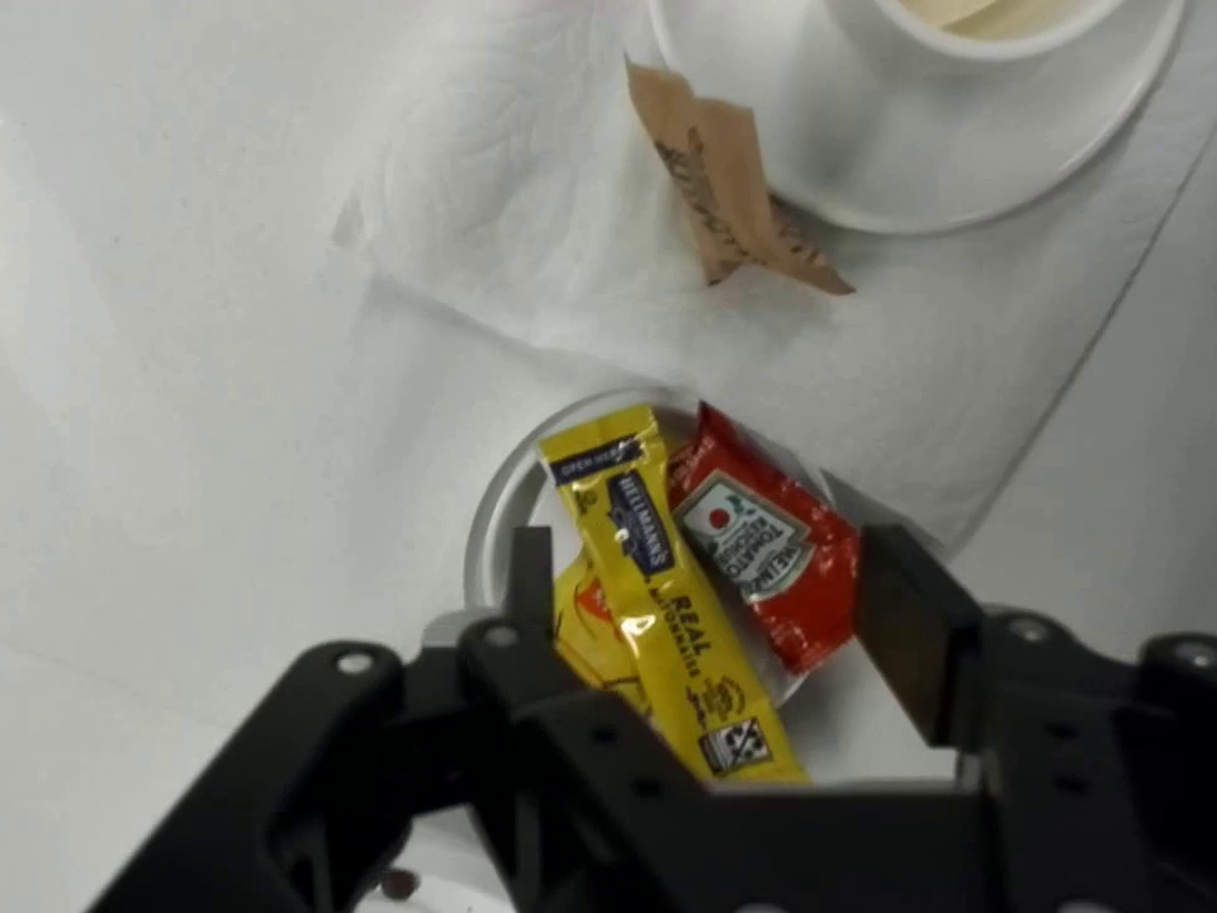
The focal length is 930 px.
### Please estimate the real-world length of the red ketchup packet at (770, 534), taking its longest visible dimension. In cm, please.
6.1 centimeters.

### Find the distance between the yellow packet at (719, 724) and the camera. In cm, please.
22.4 centimeters.

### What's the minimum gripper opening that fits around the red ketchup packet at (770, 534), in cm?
2.8 centimeters.

